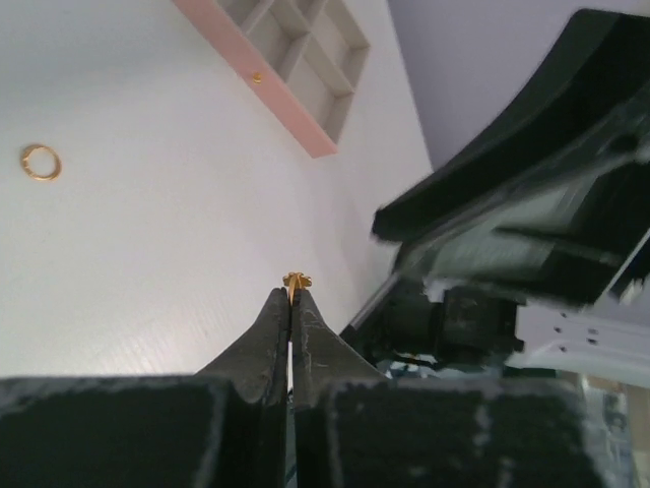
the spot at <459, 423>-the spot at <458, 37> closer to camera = the spot at <459, 423>
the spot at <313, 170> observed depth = 45.9 centimeters
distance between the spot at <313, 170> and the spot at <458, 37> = 35.1 centimeters
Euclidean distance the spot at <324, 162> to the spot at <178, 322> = 24.1 centimeters
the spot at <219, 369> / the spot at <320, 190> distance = 39.5 centimeters
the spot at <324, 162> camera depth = 47.5 centimeters
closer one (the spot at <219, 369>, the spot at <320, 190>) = the spot at <219, 369>
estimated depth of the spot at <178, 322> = 31.7 centimeters
